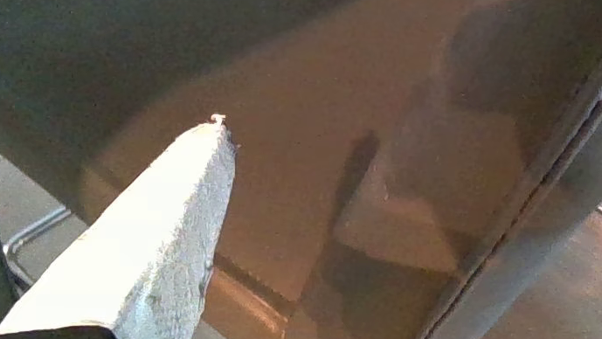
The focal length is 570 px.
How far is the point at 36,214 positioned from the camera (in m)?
0.89

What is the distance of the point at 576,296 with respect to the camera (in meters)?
0.93

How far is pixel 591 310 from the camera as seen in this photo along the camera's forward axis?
2.999 ft

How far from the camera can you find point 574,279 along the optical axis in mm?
954
